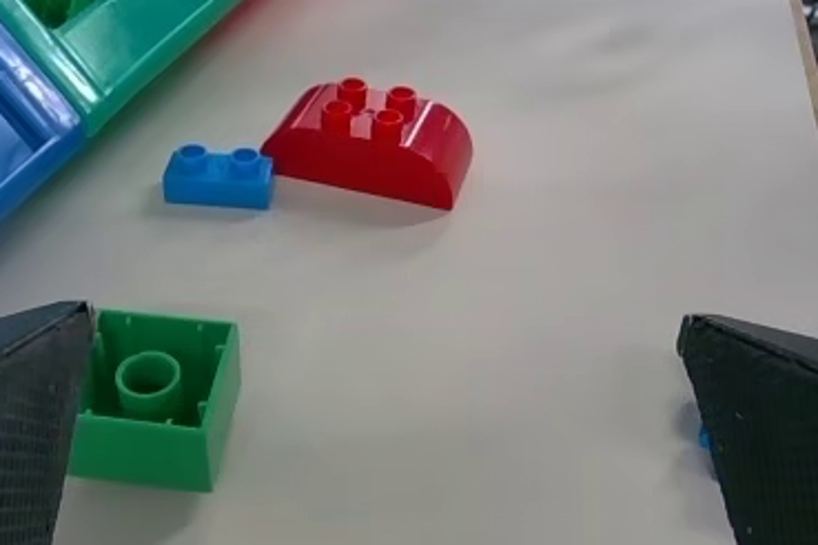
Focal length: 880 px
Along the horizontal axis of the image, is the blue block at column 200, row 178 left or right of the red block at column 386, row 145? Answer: left
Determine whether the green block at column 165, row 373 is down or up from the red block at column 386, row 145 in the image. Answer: down
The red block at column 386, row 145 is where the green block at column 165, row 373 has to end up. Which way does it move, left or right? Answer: right
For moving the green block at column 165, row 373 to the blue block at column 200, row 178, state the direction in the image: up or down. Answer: up
